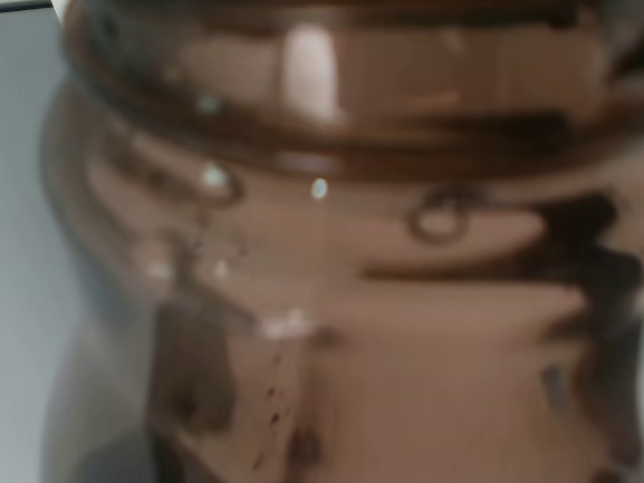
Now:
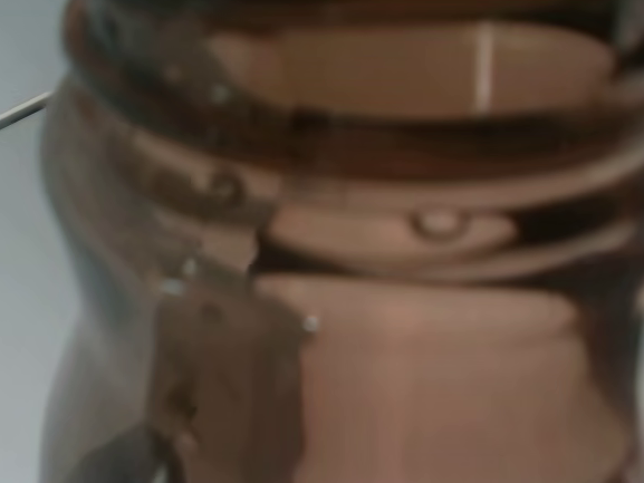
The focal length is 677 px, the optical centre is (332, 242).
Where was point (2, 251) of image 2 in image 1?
out of view
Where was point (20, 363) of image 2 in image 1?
out of view
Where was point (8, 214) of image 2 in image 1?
out of view
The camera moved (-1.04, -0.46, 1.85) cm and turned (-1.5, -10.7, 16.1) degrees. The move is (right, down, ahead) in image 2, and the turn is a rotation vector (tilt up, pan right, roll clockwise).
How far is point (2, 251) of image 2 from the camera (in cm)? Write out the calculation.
In image 1: out of view, so can't triangulate
Depth by eye: about 40.0 cm
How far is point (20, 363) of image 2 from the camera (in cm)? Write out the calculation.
In image 1: out of view, so can't triangulate
Depth by eye: about 37.1 cm
